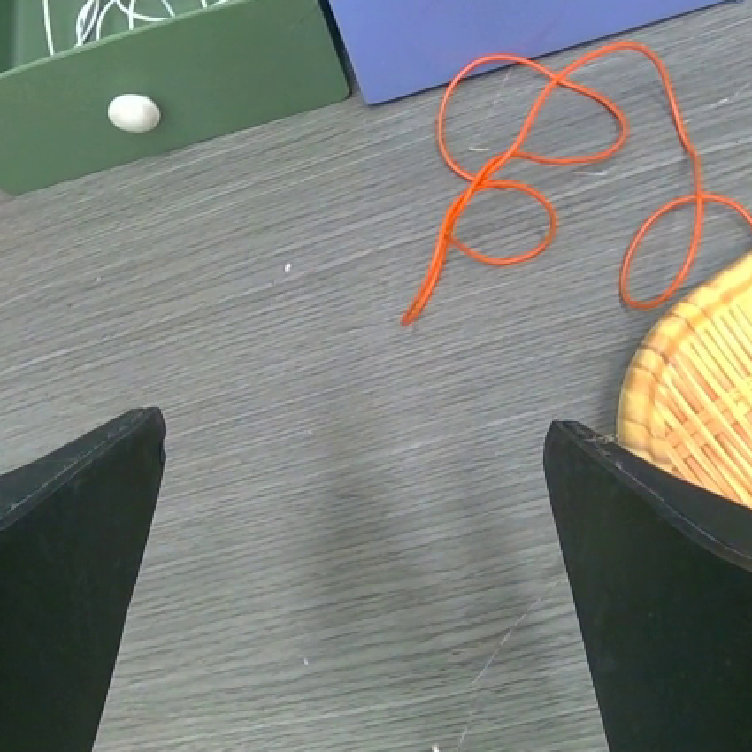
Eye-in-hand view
> Would swinging the camera right bring the green box at pixel x=16, y=110 closer to the middle of the image?
Options: no | yes
no
> If the wrist turned the camera toward the green box at pixel x=16, y=110, would it be turning left or right?
Options: left | right
left
